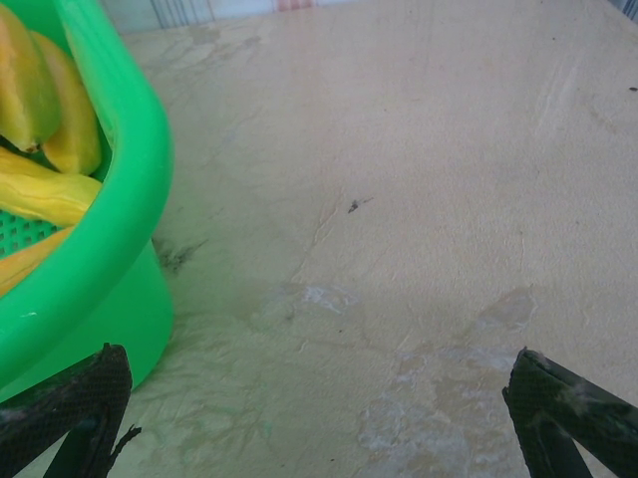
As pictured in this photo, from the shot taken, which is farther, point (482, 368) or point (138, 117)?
point (482, 368)

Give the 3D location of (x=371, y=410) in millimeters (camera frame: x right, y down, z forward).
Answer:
(20, 64, 144)

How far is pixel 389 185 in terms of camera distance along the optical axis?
212 millimetres

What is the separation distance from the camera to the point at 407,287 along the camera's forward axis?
6.83 inches

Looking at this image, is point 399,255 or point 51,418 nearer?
point 51,418

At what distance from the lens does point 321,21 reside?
1.142 ft

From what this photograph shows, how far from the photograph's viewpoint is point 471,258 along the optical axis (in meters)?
0.179

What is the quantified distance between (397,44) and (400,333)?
244 mm

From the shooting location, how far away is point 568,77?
255 mm

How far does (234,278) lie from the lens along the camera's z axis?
18.7 cm

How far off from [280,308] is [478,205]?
0.362 feet

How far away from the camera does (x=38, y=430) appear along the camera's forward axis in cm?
6.6

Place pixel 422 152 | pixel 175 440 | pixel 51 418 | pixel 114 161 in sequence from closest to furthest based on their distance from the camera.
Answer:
pixel 51 418
pixel 114 161
pixel 175 440
pixel 422 152

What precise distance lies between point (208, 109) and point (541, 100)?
22.0 centimetres

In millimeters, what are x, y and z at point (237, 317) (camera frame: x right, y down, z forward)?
(-35, 36, 174)

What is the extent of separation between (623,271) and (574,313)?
0.106ft

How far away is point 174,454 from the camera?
5.62 inches

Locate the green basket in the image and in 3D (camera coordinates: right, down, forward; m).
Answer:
[120,179], at (-0.045, -0.013, 0.090)
